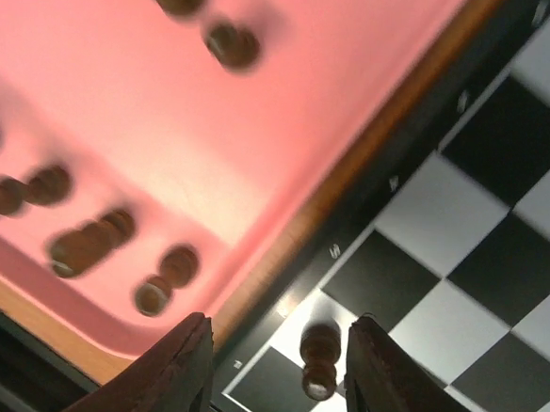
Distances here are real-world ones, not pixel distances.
* **direct distance pixel (397, 183)–pixel (476, 24):** 5.6 cm
* **farthest of pixel (402, 3) and pixel (294, 239):** Pixel (294, 239)
* **pixel (393, 188) camera depth:** 12.5 cm
* **farther one between pixel (23, 71) and pixel (397, 183):** Pixel (23, 71)
* **pixel (476, 24) camera depth:** 11.7 cm
* **distance pixel (23, 71) to pixel (122, 118):** 4.4 cm
* **pixel (122, 118) z-depth:** 14.5 cm
* **line length pixel (393, 188) to pixel (402, 3):** 6.2 cm
